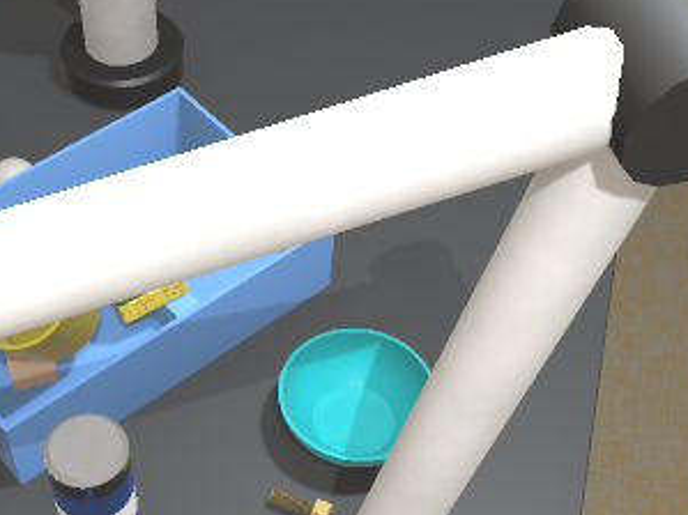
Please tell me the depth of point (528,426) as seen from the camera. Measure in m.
0.893
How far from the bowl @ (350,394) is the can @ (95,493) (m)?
0.257
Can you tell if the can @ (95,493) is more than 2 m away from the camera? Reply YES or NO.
NO
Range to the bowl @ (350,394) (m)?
0.895
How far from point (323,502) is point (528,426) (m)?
0.177
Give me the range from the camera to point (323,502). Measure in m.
0.817
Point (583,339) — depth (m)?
0.950
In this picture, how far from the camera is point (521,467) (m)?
0.869
